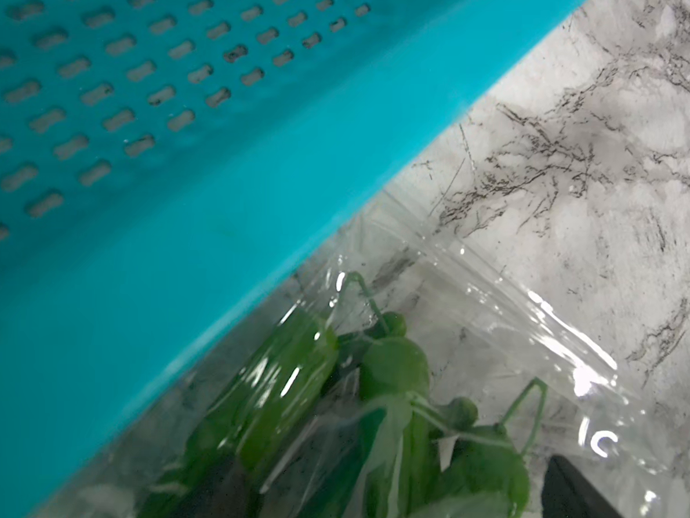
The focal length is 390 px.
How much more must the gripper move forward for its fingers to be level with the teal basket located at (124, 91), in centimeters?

~6.6 cm

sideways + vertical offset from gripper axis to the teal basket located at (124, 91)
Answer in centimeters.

left by 8.0 cm, up by 7.5 cm

